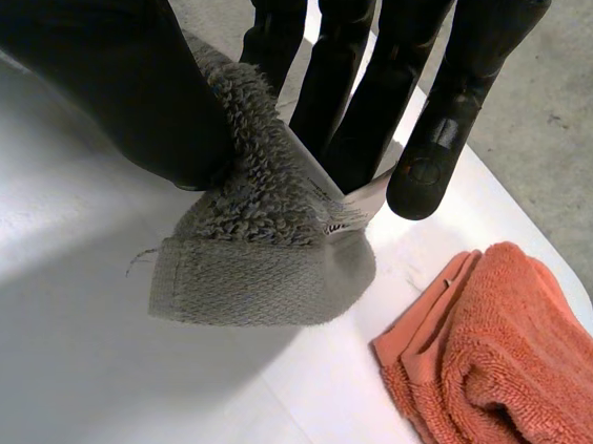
Looking at this photo, what's the depth of the spot at <258, 417>? Use cm. Answer in JSON.
=> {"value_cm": 18.3}
Is the spot at <584, 416> farther from the camera than the spot at <248, 361>? Answer in JSON.
=> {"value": true}
Quick one: depth of the spot at <183, 395>? Use cm. Answer in JSON.
=> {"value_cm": 16.7}
Of the spot at <497, 429> and the spot at <65, 309>, which lies nearer to the camera? Answer in JSON.
=> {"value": "spot at <65, 309>"}
How distant is the spot at <85, 162> from the spot at <258, 417>? Use cm. Answer in JSON.
=> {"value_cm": 14.2}
